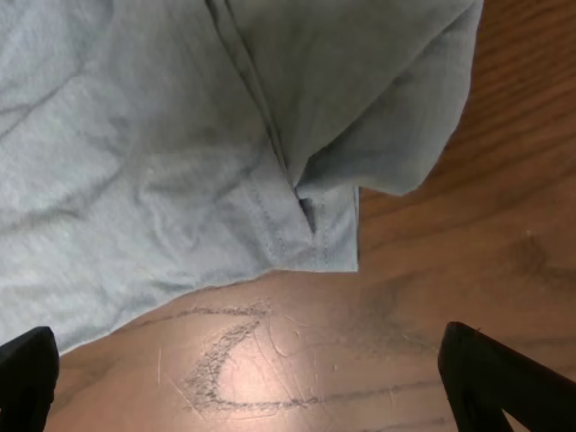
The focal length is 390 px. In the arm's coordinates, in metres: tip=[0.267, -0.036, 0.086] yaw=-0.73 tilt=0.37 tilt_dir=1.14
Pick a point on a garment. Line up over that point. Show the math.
Garment: pixel (126, 148)
Going straight down, the gripper lands at: (268, 271)
Error right in the image ~ -0.070 m
Error up in the image ~ 0.061 m
Image right, in the arm's axes = (cos(yaw), sin(yaw)) = (cos(-0.73), sin(-0.73)) = (0.745, -0.667)
Image up, in the arm's axes = (-sin(yaw), cos(yaw)) = (0.667, 0.745)
Move = error right * image right + error up * image up = -0.070 * (0.745, -0.667) + 0.061 * (0.667, 0.745) = (-0.011, 0.092) m
Goal = tip + move = (0.267, -0.036) + (-0.011, 0.092) = (0.256, 0.056) m
Length of the move = sqrt((-0.011)**2 + 0.092**2) = 0.093 m
Lined up to begin with (within 0.02 m)? 0.093 >= 0.02, so no
